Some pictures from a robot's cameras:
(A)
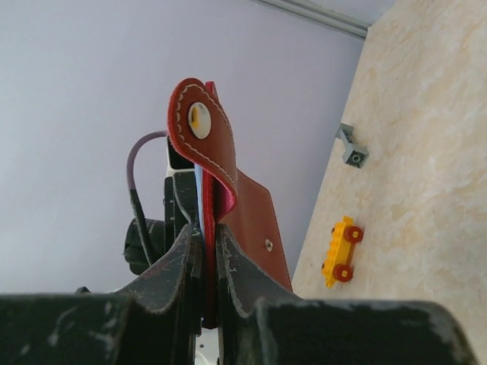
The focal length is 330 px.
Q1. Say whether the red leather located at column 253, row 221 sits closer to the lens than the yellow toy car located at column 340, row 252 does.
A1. yep

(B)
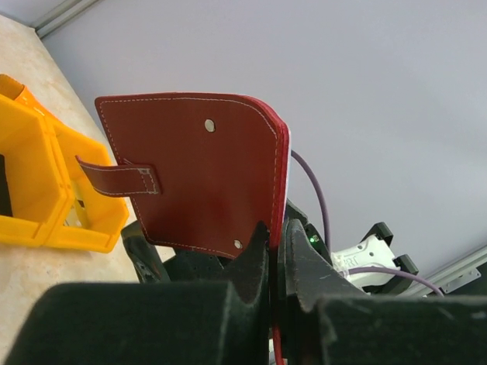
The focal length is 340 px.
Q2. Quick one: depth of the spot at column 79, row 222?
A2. 54.0cm

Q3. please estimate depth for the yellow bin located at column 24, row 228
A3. 41.1cm

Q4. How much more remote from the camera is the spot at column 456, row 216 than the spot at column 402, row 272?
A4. 34.0cm

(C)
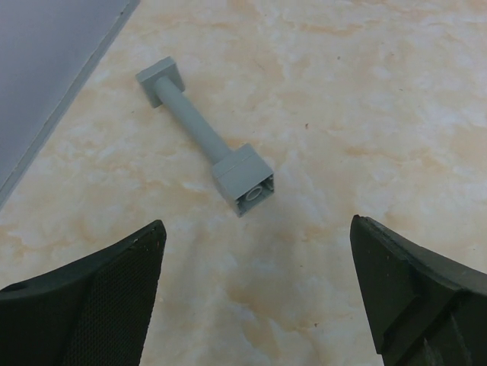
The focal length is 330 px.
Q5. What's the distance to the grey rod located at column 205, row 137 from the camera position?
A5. 23.3cm

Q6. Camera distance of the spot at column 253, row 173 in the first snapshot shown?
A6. 83.3cm

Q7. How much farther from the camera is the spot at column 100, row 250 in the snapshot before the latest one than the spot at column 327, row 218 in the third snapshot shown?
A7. 30.0cm

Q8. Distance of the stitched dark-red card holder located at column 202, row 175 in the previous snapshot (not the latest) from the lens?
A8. 16.0cm

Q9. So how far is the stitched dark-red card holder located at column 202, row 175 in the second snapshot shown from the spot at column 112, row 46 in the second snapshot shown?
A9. 79.8cm

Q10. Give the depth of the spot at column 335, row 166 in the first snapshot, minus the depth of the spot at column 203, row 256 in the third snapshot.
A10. 53.1cm

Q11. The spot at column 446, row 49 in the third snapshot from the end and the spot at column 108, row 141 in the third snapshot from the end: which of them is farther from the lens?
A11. the spot at column 108, row 141 in the third snapshot from the end

